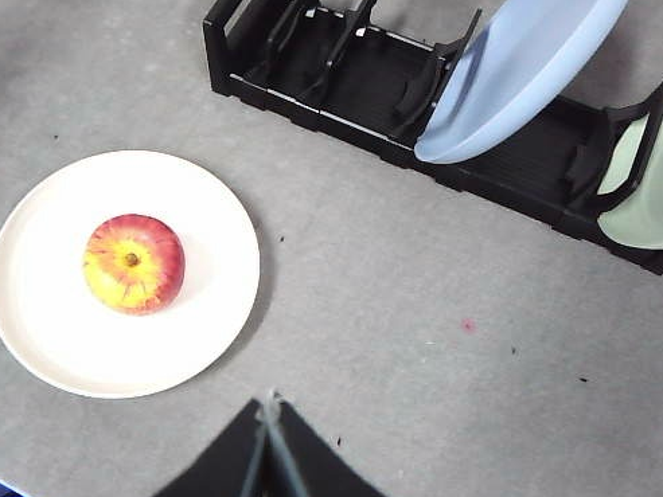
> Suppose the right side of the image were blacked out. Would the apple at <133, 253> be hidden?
no
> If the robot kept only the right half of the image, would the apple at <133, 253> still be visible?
no
